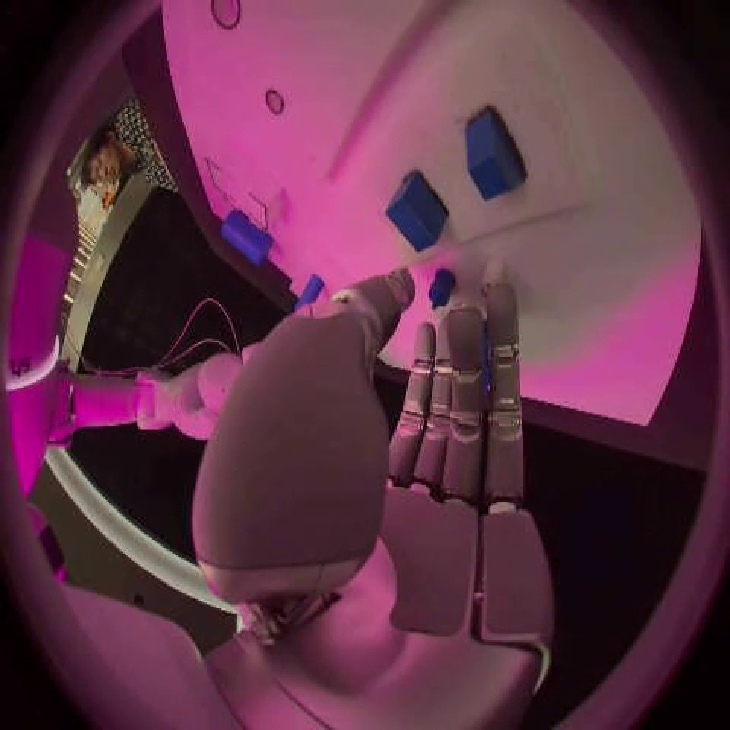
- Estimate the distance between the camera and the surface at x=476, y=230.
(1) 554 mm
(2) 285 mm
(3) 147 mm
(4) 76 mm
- (4)
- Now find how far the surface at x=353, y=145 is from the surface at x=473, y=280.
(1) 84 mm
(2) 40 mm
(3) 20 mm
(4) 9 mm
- (1)
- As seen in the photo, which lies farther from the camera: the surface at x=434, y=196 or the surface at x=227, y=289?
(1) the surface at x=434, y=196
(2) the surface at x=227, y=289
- (2)
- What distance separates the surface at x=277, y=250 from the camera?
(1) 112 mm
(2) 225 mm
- (2)
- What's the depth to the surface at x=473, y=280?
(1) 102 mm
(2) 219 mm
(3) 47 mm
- (1)
